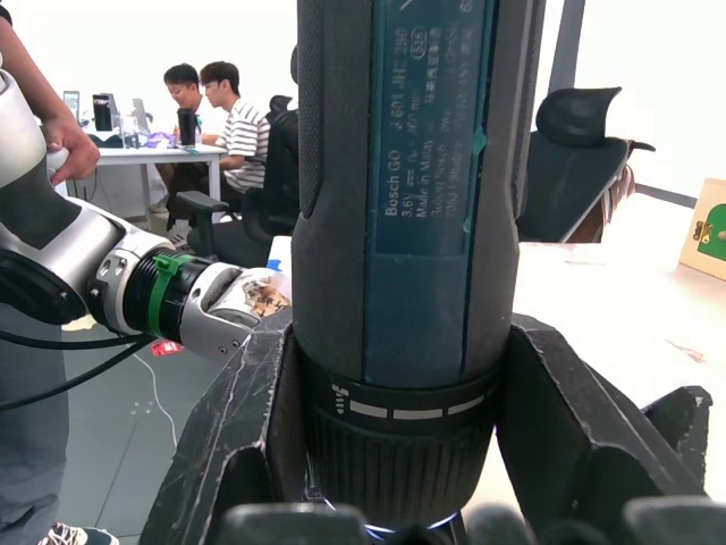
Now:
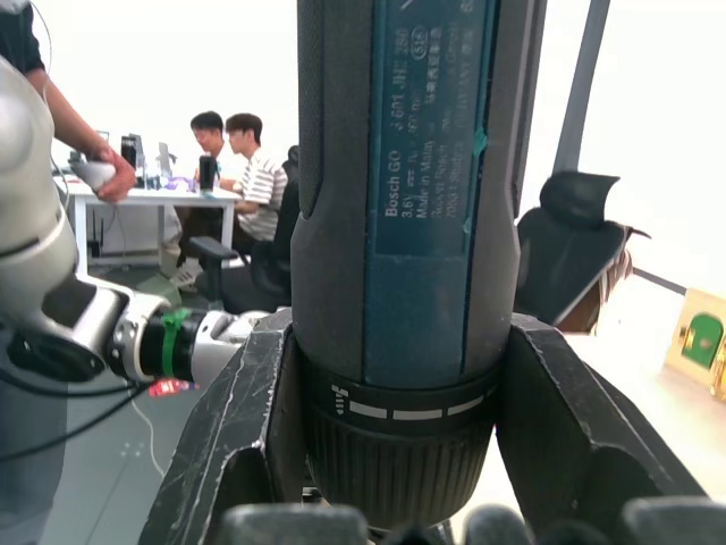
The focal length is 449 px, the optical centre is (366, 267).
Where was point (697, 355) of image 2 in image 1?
[715, 249]
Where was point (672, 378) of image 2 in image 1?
[687, 275]
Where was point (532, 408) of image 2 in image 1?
on the gripper
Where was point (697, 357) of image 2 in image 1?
[715, 250]
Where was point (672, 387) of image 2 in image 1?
[689, 284]
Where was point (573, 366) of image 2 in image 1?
on the gripper
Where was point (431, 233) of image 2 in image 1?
moved
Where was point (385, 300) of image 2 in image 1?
moved
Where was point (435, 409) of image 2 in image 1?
on the gripper
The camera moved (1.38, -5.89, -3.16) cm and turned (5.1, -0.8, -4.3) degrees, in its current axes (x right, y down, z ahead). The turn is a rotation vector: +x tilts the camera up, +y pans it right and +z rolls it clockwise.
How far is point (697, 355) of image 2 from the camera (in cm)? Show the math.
In image 1: (715, 249)
Lens distortion: small
With the camera's turn undone = (715, 249) rotated by (-5.1, 0.8, 4.3) degrees = (725, 316)
Disparity in y = 316 - 355 = -39 px
Pixels from centre = 316 - 267 = 49 px
Depth = (focal length × move down - pixels from centre × move ahead) / disparity = (449 × (-5.89) - 49 × (-3.16)) / (-39) = (-2644.61 - (-154.84)) / (-39) = -2489.77 / (-39) = 63.8 cm
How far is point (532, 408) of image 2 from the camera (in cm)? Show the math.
In image 1: it moves with the camera, so can't triangulate
Depth by eye ≈ 7.0 cm
